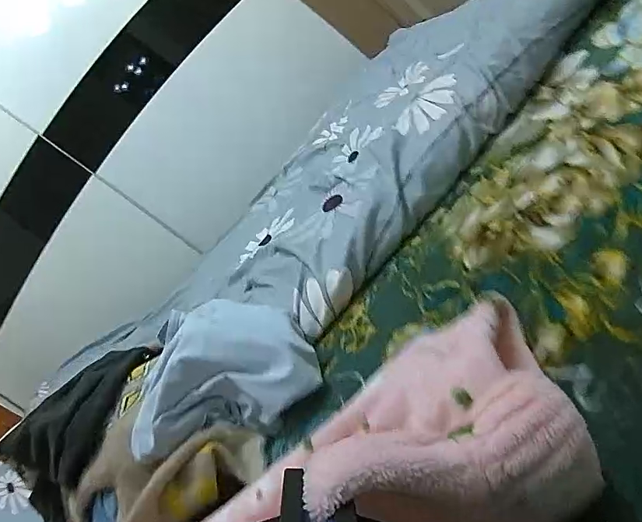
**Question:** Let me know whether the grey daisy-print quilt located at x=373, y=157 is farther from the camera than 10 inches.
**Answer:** yes

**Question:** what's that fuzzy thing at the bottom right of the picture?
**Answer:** it's a soft pink fleecy cloth or garment with small green bits on it.

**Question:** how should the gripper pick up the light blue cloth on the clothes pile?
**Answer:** pinch a loose fold and lift slowly

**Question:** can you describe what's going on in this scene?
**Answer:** it's a tilted view of a bed with a dark green floral cover and a rolled or folded grey bedding piece with white daisies. a pile of clothes and a pink fuzzy item are lying on it. behind the bed are glossy white panels with a black band.

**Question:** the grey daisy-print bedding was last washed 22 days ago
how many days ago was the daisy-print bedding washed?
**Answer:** it was last washed 22 days ago.

